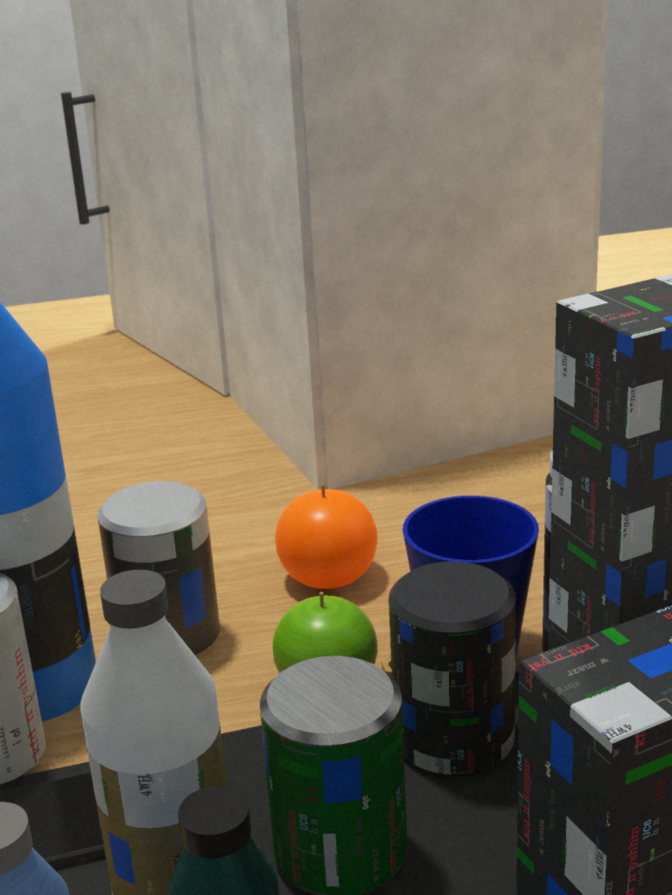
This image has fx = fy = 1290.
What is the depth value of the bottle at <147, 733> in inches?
Roughly 23.2 in from the viewpoint.
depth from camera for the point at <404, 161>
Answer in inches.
40.2 in or so.
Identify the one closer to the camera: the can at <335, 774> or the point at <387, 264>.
It looks like the can at <335, 774> is nearer.
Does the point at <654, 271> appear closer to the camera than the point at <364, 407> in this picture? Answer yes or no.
No.
